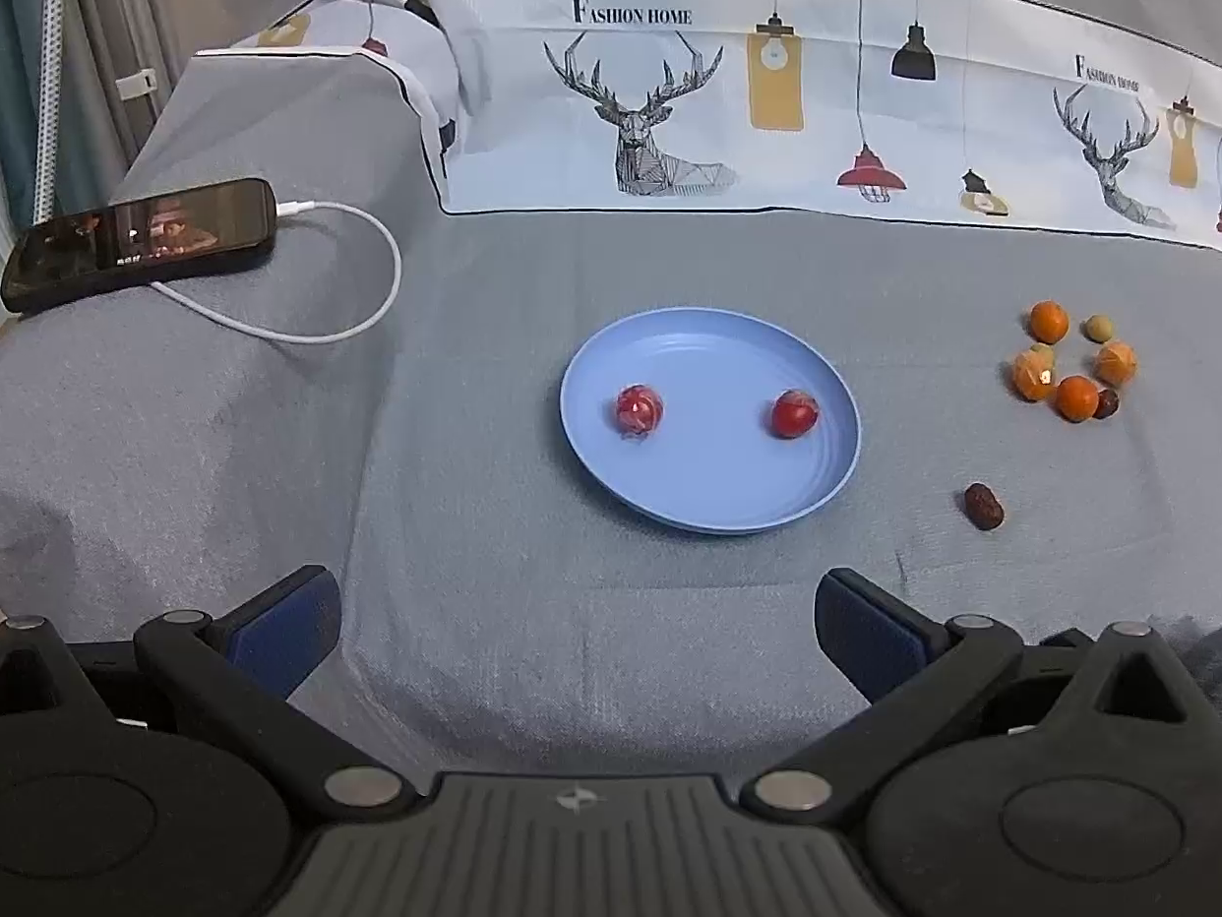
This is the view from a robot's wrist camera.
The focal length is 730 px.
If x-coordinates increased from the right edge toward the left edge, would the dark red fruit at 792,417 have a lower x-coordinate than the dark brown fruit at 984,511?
No.

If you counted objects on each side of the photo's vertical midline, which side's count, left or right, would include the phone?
Left.

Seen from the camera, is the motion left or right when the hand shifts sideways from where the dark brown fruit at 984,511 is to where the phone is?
Left.

